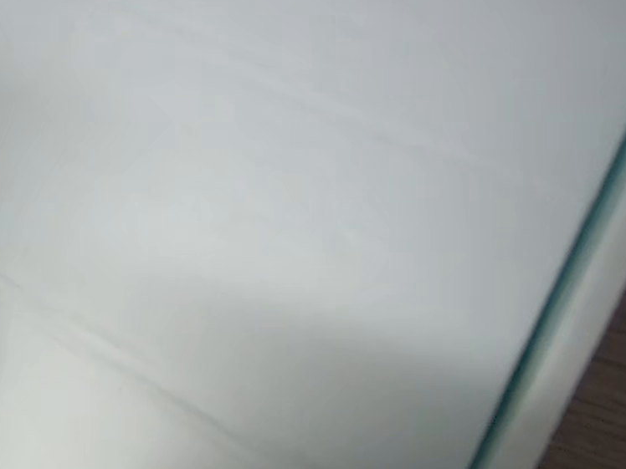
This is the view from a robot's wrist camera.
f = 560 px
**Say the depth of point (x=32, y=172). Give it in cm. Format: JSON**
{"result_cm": 10.2}

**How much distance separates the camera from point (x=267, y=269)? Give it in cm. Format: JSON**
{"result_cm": 8.8}

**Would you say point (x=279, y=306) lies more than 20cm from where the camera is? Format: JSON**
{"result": false}

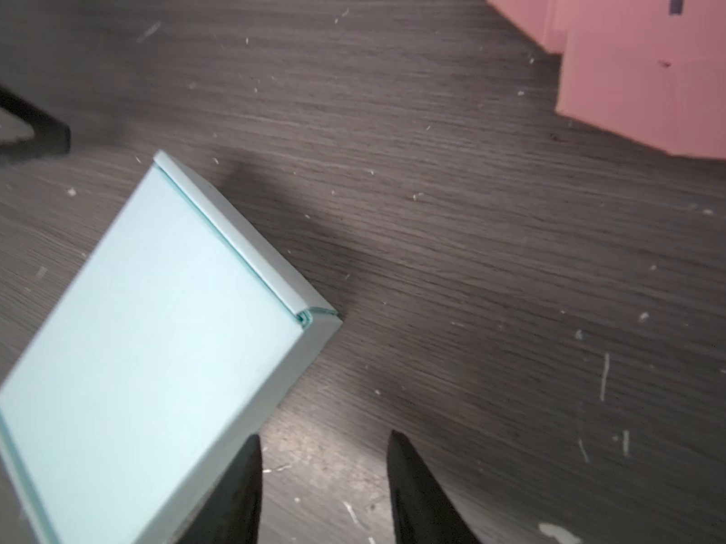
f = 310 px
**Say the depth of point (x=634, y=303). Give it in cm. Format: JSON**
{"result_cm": 12.6}

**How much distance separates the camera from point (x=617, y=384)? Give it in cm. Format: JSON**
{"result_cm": 12.4}

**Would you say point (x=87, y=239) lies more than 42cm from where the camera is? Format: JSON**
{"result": false}

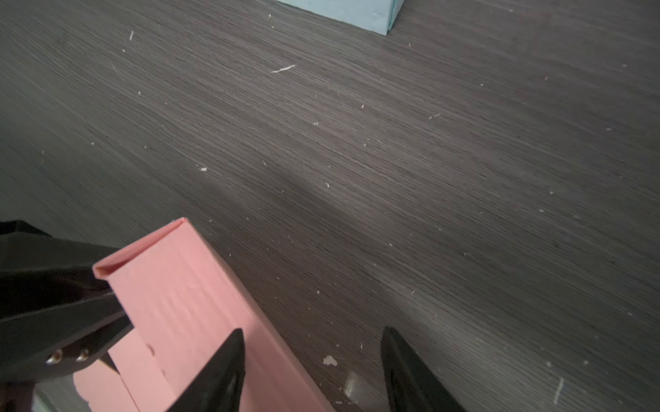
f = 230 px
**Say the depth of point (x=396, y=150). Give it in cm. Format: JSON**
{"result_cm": 19.0}

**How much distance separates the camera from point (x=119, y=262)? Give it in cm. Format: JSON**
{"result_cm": 11.0}

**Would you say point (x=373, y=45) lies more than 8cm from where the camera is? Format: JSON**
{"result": true}

